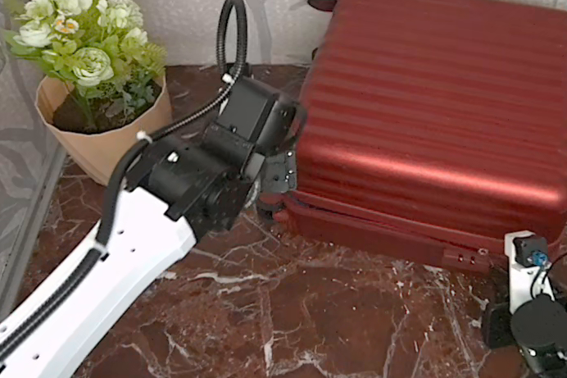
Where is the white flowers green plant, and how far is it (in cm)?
(113, 66), 86.9 cm
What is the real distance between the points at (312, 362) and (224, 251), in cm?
22.9
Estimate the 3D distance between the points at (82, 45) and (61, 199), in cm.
32.2
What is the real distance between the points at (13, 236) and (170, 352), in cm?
38.7
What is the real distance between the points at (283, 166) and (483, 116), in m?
0.313
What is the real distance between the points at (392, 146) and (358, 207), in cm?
10.2
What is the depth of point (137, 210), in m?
0.477
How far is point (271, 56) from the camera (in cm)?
125.6
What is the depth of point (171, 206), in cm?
47.8
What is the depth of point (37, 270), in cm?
95.5
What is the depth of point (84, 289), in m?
0.441
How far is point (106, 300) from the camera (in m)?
0.447
